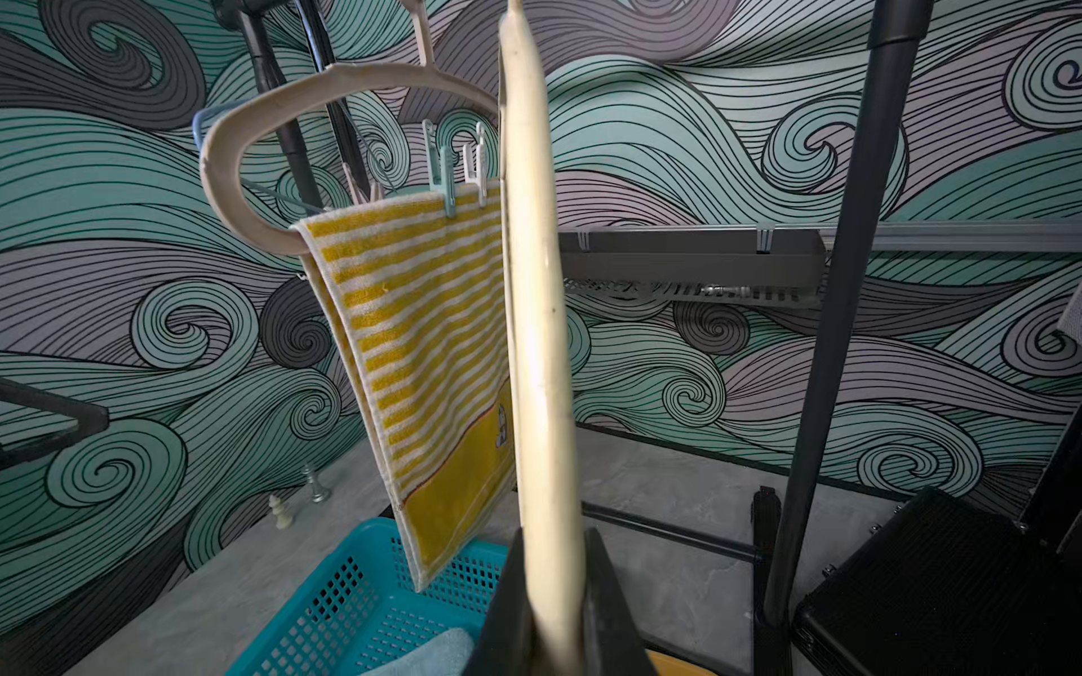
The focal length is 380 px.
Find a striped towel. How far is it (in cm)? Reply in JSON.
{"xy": [403, 268], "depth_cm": 30.3}
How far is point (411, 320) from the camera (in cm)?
30.7
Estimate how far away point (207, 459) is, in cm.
66.1
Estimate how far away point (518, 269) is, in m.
0.078
